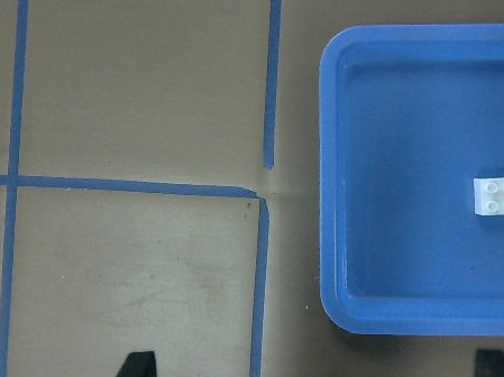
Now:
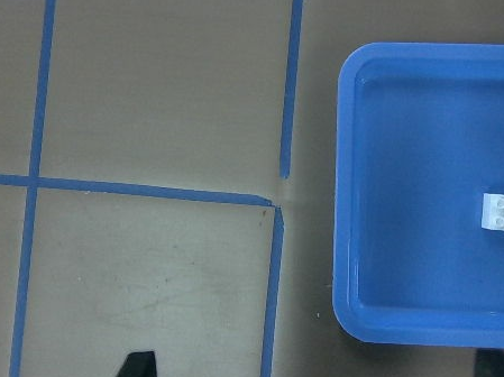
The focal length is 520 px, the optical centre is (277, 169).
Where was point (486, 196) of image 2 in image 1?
[476, 182]
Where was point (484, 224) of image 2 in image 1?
[476, 210]
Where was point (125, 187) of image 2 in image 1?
[106, 183]
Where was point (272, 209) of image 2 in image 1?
[256, 200]
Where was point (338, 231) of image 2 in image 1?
[324, 221]
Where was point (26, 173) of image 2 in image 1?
[5, 171]
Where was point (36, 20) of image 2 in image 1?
[10, 15]
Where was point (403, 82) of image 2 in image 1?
[388, 66]
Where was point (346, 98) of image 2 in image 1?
[328, 84]
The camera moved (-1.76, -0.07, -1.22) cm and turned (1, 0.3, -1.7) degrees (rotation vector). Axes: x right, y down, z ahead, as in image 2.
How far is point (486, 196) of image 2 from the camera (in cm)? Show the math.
Same point in image 1: (476, 182)
Lens distortion: small
Corrected for the turn = (476, 182) rotated by (-1, -0.3, 1.7) degrees = (472, 197)
Parallax in x = 472 - 486 = -14 px
Pixels from centre = 472 - 277 = 195 px
Depth = (focal length * move right - pixels from centre * move ahead) / parallax = (520 * (-1.76) - 195 * (-1.22)) / (-14) = (-915.2 - (-237.9)) / (-14) = -677.3 / (-14) = 48.4 cm
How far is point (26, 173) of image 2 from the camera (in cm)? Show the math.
Same point in image 1: (5, 171)
Lens distortion: small
Corrected for the turn = (5, 171) rotated by (-1, -0.3, 1.7) degrees = (1, 172)
Parallax in x = 1 - 26 = -25 px
Pixels from centre = 1 - 277 = -276 px
Depth = (focal length * move right - pixels from centre * move ahead) / parallax = (520 * (-1.76) - (-276) * (-1.22)) / (-25) = (-915.2 - 336.72) / (-25) = -1251.92 / (-25) = 50.1 cm
